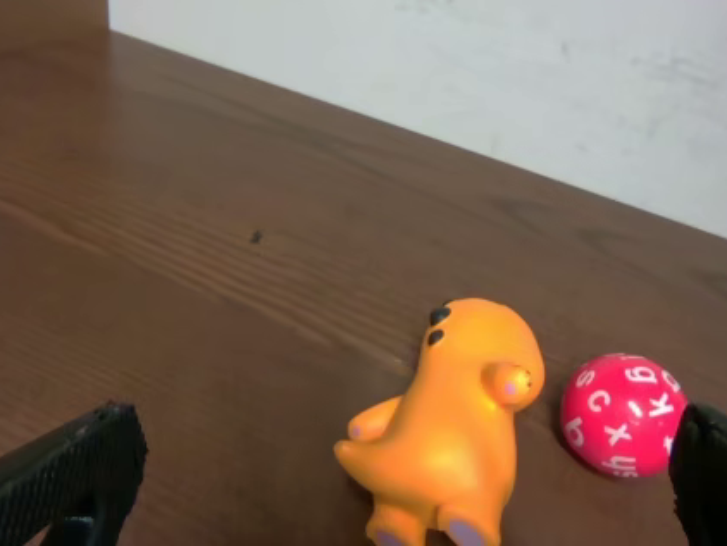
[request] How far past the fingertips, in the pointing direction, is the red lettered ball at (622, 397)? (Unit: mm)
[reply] 148 millimeters or so.
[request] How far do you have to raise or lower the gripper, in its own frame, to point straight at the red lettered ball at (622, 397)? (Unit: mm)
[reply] Move the gripper 125 millimeters down.
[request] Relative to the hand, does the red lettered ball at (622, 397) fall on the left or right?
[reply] Right, as far as I can tell.
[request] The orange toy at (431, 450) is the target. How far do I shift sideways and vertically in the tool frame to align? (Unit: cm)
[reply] Move 1.3 centimeters to the right and 10.1 centimeters down.
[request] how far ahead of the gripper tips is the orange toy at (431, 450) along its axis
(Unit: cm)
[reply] It's 9.1 centimeters.
